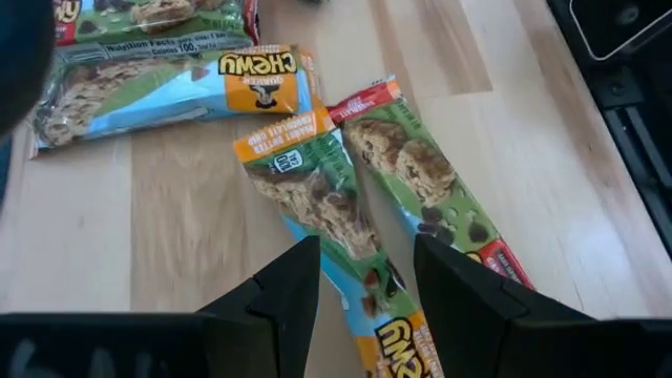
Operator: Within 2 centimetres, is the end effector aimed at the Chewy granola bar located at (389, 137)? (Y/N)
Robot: N.
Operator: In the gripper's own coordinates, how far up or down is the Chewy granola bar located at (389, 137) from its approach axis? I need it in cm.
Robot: up: 2.8
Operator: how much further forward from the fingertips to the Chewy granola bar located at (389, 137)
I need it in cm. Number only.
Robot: 4.8
